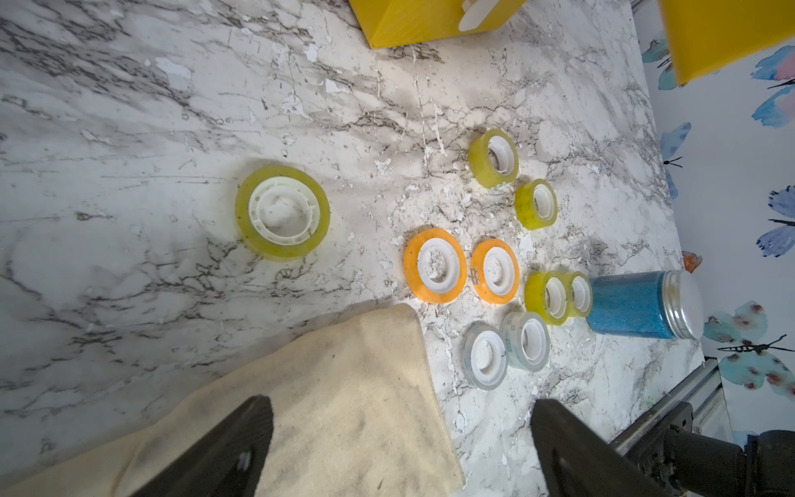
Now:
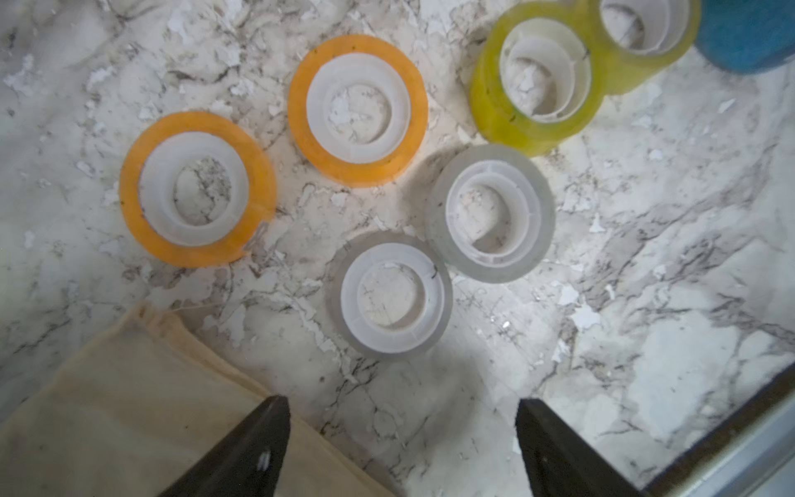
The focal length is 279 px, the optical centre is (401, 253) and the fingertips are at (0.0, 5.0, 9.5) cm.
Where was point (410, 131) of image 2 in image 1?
[511, 290]
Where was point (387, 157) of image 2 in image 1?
[502, 296]
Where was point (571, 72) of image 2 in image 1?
[559, 302]
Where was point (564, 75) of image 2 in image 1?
[556, 301]
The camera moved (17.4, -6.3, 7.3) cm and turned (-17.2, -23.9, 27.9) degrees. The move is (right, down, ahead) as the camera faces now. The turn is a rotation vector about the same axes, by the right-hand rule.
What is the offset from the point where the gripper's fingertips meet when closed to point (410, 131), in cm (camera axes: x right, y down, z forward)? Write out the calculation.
In image 1: (511, 290)
Lens distortion: small
Corrected for the turn = (511, 290) rotated by (17.2, 23.9, -27.9) degrees = (672, 92)
Disparity in x = 672 - 410 = 262 px
Pixels from centre = 672 - 401 = 271 px
Depth = (focal length * move right - pixels from centre * move ahead) / disparity = (279 * 17.4 - 271 * 7.3) / 262 = (4854.6 - 1978.3) / 262 = 2876.3 / 262 = 11.0 cm
Right of the camera ≈ 0.4 cm
Down from the camera ≈ -4.5 cm
Offset = (right, down, depth) - fingertips = (0.4, -4.5, 11.0) - (0.0, 5.0, 9.5) = (0.4, -9.5, 1.5) cm
Would closing now pinch that exact spot? no
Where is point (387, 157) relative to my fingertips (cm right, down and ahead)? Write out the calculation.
In image 1: (502, 296)
Lens distortion: small
Corrected for the turn = (502, 296) rotated by (17.2, 23.9, -27.9) degrees = (659, 108)
Disparity in x = 659 - 387 = 272 px
Pixels from centre = 659 - 401 = 258 px
Depth = (focal length * move right - pixels from centre * move ahead) / disparity = (279 * 17.4 - 258 * 7.3) / 272 = (4854.6 - 1883.4) / 272 = 2971.2 / 272 = 10.9 cm
Right of the camera ≈ -0.5 cm
Down from the camera ≈ -3.5 cm
Offset = (right, down, depth) - fingertips = (-0.5, -3.5, 10.9) - (0.0, 5.0, 9.5) = (-0.5, -8.5, 1.4) cm
Would closing now pinch that exact spot? no
